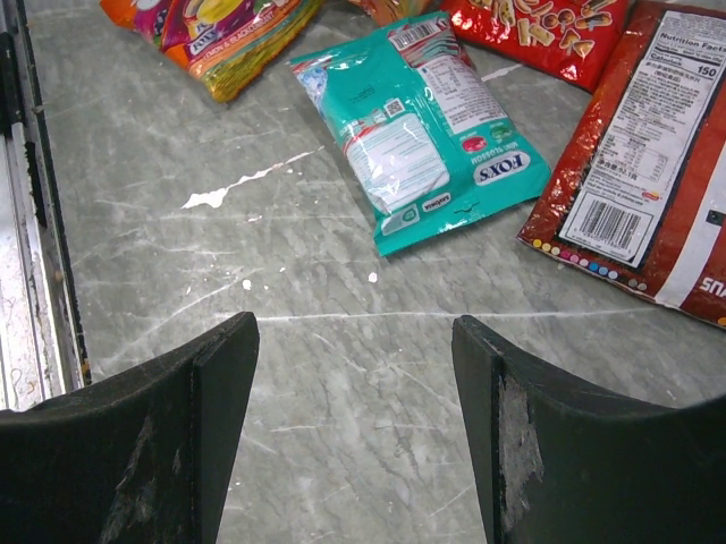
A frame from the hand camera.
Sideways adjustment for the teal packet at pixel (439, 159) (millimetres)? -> From here, 50 mm right.
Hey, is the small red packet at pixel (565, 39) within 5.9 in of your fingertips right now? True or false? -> False
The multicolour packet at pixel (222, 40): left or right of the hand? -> For the multicolour packet at pixel (222, 40), it's left.
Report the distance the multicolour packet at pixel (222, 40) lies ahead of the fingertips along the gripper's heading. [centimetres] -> I'd say 29.4 cm.
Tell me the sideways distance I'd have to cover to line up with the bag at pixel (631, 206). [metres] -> 0.175 m right.
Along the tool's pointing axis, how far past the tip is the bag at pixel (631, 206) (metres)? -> About 0.138 m along the axis.
